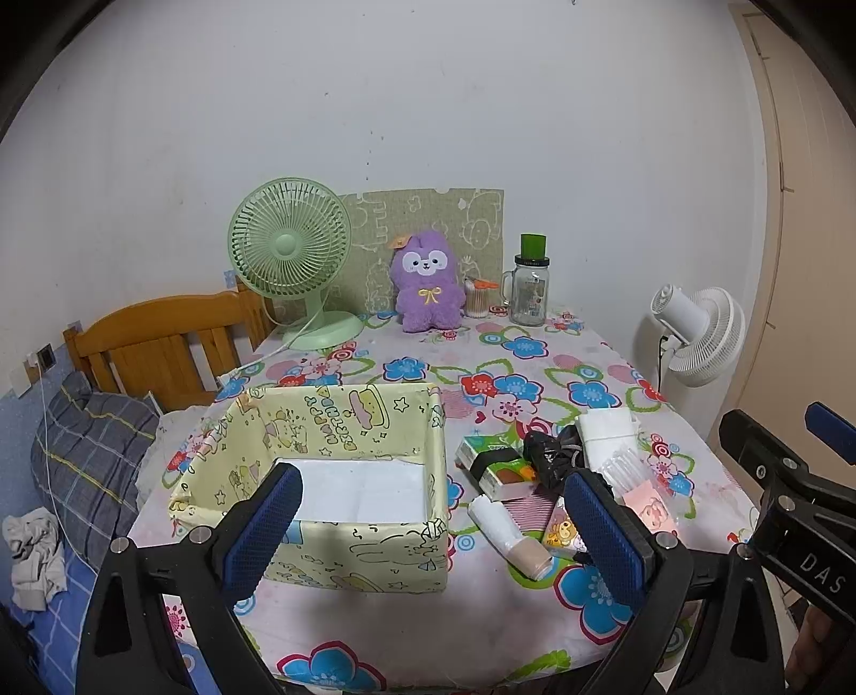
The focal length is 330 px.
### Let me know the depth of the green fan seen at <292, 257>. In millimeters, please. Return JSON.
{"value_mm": 470}

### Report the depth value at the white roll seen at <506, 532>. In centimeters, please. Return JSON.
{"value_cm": 24.0}

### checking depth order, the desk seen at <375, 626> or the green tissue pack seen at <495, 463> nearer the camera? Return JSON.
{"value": "desk"}

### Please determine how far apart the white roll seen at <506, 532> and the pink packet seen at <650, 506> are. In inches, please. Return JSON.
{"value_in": 5.2}

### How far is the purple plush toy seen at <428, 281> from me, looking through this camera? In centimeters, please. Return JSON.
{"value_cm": 62.2}

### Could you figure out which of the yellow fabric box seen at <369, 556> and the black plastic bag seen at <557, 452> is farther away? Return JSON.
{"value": "black plastic bag"}

